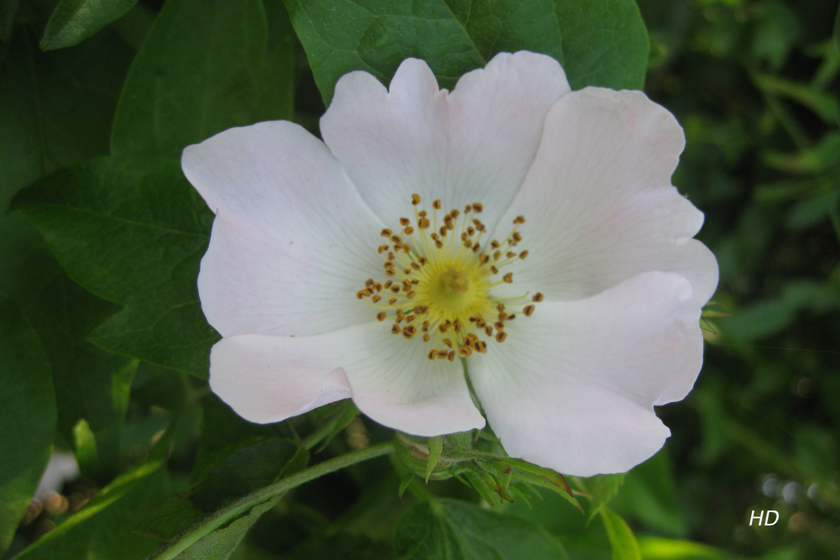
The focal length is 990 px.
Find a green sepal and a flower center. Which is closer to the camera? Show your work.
Green sepal: pixel (543, 474), depth ≈ 8.4 cm
Flower center: pixel (447, 282), depth ≈ 10.7 cm
Comparison: 8.4 < 10.7
Answer: green sepal
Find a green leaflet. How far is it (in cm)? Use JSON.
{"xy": [140, 231], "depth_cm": 9.4}
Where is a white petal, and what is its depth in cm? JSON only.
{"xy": [338, 369], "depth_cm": 8.2}
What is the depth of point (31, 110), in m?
0.100
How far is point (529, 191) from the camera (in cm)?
9.7
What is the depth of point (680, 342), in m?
0.086
